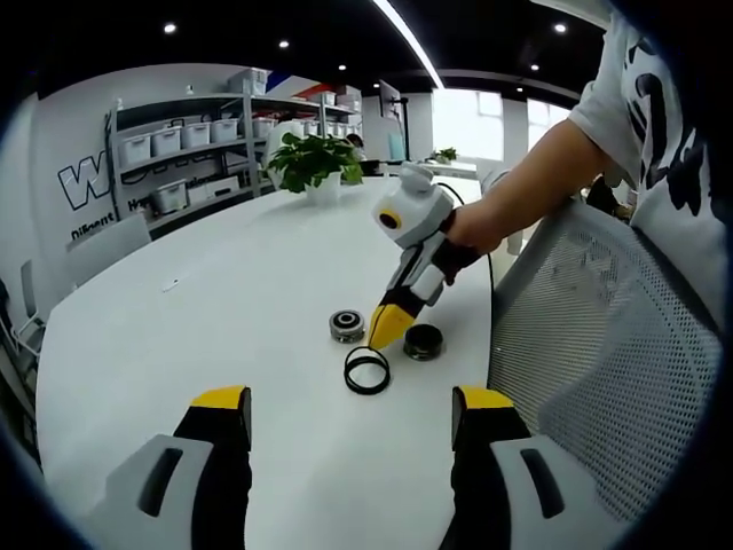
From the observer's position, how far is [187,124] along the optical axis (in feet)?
5.87

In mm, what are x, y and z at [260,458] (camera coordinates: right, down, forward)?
(-85, 150, 149)

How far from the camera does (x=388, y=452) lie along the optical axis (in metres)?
0.16

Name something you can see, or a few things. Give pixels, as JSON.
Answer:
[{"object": "ring", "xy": [367, 371]}, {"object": "mesh chair", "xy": [597, 332]}]

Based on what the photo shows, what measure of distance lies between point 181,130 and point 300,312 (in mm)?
2333

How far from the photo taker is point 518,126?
3.74 metres

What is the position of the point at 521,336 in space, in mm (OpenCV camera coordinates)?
(199, 71, 249)

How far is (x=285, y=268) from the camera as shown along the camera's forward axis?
44.7 cm

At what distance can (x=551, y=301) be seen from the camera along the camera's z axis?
0.738 ft

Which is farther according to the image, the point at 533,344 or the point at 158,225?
the point at 158,225

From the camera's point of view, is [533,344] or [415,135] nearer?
[533,344]

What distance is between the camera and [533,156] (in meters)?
0.22

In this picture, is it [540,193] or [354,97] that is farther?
[354,97]

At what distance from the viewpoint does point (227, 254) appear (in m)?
0.53

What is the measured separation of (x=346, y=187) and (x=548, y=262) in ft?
3.87

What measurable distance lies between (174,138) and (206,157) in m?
0.88

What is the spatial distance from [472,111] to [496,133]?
0.73m

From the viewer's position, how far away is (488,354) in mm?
243
